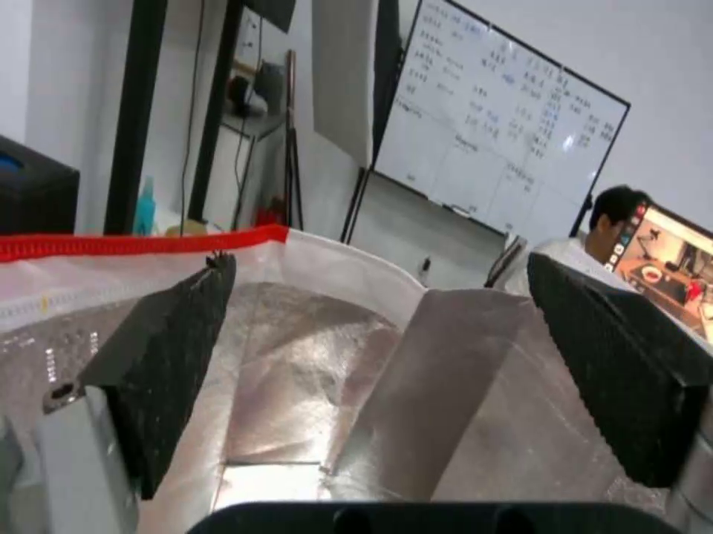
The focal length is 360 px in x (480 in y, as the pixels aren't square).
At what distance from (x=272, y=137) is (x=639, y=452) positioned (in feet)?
7.545

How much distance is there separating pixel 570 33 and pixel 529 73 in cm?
34.2

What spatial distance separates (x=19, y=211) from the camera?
500 millimetres

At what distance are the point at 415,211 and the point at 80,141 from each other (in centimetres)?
246.1

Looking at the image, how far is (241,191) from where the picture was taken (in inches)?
71.67

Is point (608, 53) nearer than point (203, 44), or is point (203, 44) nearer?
point (203, 44)

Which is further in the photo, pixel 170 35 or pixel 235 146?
pixel 235 146

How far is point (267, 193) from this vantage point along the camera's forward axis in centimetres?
270.0

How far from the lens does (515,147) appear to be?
2.704 metres

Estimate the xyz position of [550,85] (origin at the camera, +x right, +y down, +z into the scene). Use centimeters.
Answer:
(138.2, -96.6, 256.5)

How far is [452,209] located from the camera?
9.281ft

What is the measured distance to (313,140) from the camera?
2.725 meters

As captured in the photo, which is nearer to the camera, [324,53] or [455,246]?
[324,53]

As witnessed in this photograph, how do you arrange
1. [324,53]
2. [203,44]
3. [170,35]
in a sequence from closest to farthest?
[170,35], [203,44], [324,53]

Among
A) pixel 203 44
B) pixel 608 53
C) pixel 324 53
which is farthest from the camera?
pixel 608 53

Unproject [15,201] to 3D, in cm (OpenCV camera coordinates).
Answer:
(-47.6, -6.6, 49.3)

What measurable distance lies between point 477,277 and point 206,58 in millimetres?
2563

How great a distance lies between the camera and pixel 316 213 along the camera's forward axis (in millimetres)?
2888

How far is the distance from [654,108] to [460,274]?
1.678 meters

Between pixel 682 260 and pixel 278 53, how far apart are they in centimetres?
240.7

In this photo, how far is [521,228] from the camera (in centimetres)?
290.1

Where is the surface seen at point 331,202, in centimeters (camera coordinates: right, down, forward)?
(-21.3, -37.4, 286.3)

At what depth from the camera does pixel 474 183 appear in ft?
9.132
